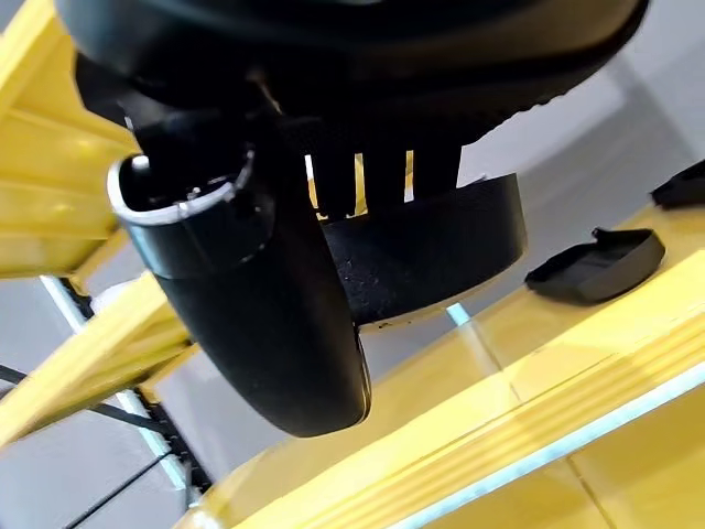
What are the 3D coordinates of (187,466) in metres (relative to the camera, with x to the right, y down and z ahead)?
(-0.448, 0.530, 0.912)

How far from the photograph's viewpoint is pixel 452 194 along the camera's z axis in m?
0.092

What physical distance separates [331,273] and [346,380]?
2.5 cm

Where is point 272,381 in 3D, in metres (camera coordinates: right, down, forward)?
(-0.016, 0.022, 0.068)

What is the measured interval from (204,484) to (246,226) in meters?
1.101

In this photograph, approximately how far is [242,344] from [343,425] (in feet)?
0.112

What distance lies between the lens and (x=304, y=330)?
6.5 centimetres

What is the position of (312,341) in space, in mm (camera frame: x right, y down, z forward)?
(-8, 14, 67)

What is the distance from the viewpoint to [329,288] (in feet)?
0.227

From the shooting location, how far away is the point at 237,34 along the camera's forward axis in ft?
0.148

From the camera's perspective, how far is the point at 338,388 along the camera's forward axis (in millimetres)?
74

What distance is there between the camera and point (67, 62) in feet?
0.841

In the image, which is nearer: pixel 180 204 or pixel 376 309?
pixel 180 204

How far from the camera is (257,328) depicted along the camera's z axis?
0.202 feet

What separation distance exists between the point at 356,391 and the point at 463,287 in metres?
0.043

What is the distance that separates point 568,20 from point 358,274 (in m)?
0.065

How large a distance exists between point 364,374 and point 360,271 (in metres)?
0.028

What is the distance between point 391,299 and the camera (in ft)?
0.307

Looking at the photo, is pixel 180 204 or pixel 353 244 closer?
pixel 180 204

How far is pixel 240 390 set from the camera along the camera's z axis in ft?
0.234

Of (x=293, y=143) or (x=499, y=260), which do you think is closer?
(x=293, y=143)
